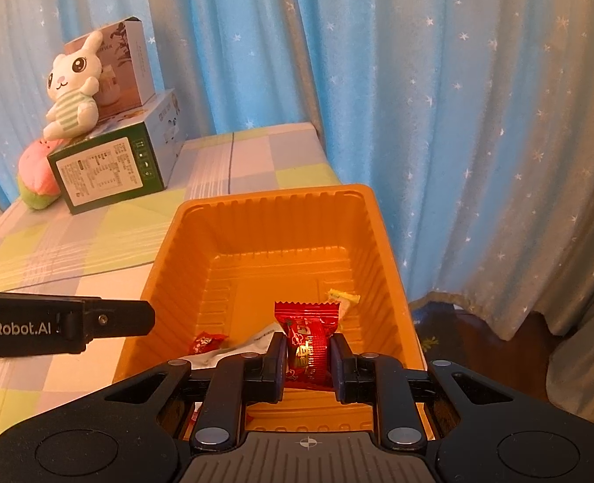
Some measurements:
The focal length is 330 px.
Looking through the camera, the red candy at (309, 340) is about 0.138 m away.
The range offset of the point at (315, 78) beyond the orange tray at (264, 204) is 0.329 m.
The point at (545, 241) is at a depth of 0.760 m.
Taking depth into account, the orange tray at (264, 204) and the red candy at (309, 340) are 0.241 m apart.
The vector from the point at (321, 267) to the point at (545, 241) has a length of 0.805 m.
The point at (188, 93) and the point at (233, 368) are 0.737 m apart.
